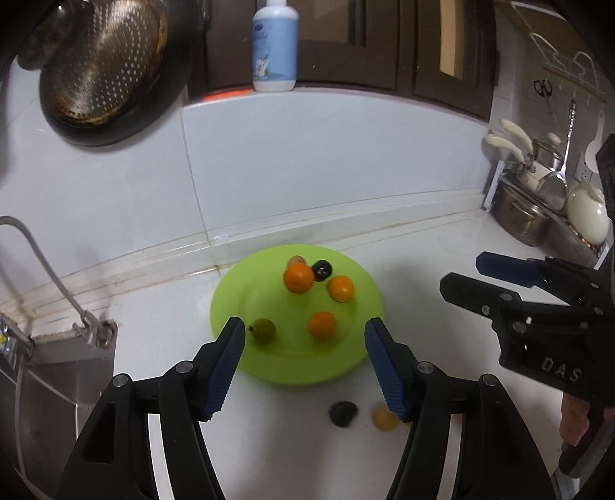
Prompt: Work out how far the white tabletop seen at (x=441, y=269) is from the camera's viewpoint. (in cm) Use a full sentence.
Response: The z-distance from the camera to the white tabletop seen at (x=441, y=269) is 36.0 cm.

Prompt: Work out how far the dark fruit seen at (x=321, y=270) is from the camera's viewpoint. (in cm) Use a full sentence.
Response: The z-distance from the camera to the dark fruit seen at (x=321, y=270) is 32.0 cm.

Prompt: Work out how far the spot at pixel (x=464, y=369) is from the camera's viewpoint. (in cm) Use a full sentence.
Response: The z-distance from the camera to the spot at pixel (x=464, y=369) is 22.6 cm.

Prompt: Work out how far the green plate seen at (x=230, y=303) is from the camera's viewpoint. (in cm) Use a full sentence.
Response: The z-distance from the camera to the green plate seen at (x=230, y=303) is 29.1 cm.

Prompt: Work out how far the green fruit seen at (x=262, y=329) is from the camera's viewpoint. (in cm) Use a full sentence.
Response: The z-distance from the camera to the green fruit seen at (x=262, y=329) is 25.2 cm.

Prompt: Work out how far the spot at pixel (x=138, y=136) is from the camera's viewpoint. (in cm) Use a full sentence.
Response: The z-distance from the camera to the spot at pixel (x=138, y=136) is 20.4 cm.

Prompt: How much more distant from the viewpoint is the spot at pixel (x=348, y=63) than the spot at pixel (x=226, y=355) (cm)? Use a full sentence.
Response: The additional distance from the camera to the spot at pixel (x=348, y=63), beyond the spot at pixel (x=226, y=355), is 19.5 cm.

